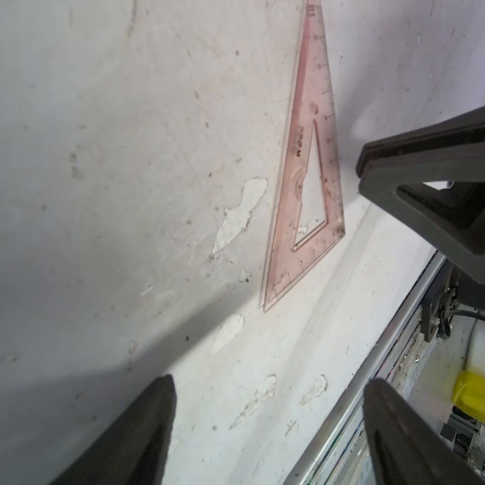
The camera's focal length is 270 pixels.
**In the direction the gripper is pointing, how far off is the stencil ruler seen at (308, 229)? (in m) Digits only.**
0.064

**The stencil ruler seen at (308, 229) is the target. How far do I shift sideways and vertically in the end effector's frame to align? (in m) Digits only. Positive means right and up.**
[0.017, 0.029]

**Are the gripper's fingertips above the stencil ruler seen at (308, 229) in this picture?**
no

